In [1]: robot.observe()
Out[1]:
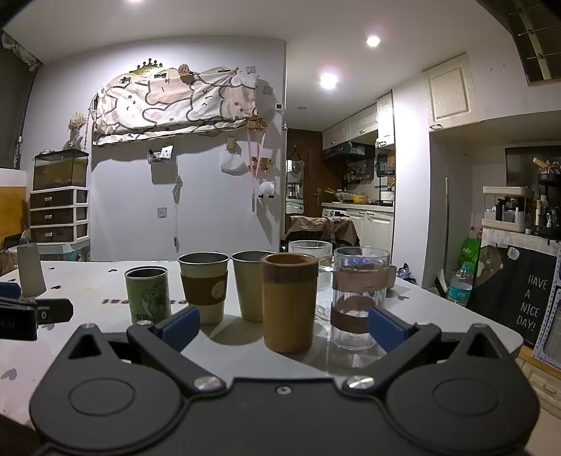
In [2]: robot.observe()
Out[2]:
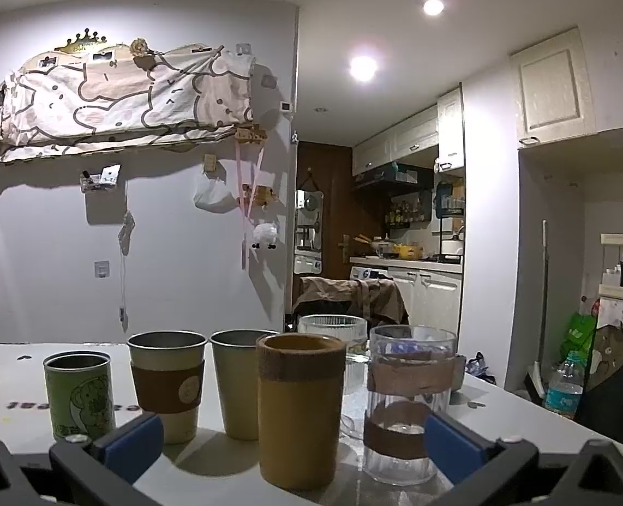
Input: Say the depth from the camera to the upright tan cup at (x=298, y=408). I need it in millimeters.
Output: 281
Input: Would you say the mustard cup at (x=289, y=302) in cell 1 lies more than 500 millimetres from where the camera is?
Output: no
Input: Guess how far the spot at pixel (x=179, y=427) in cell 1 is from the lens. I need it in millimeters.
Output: 40
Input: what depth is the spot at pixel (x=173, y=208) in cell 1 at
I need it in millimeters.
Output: 1273
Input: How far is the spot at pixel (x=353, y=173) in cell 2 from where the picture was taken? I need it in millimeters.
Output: 3723
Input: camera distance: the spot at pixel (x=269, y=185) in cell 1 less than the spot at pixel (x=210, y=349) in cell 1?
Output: no
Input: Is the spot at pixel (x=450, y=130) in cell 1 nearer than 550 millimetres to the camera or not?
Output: no
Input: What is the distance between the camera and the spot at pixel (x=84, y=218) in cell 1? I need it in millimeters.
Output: 1084
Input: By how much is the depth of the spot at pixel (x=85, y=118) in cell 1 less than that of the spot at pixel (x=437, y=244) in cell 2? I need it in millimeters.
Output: 2009
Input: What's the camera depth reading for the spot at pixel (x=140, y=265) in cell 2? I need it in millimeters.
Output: 1283
